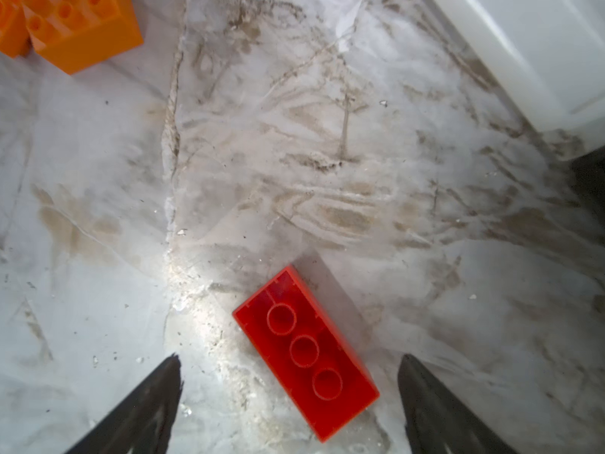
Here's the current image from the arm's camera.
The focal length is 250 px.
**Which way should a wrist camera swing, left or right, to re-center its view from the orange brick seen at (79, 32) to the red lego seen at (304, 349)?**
Right

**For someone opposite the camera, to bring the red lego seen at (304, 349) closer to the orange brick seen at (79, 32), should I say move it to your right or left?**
Right

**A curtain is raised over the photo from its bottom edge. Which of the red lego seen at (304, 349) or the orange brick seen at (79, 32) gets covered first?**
The red lego

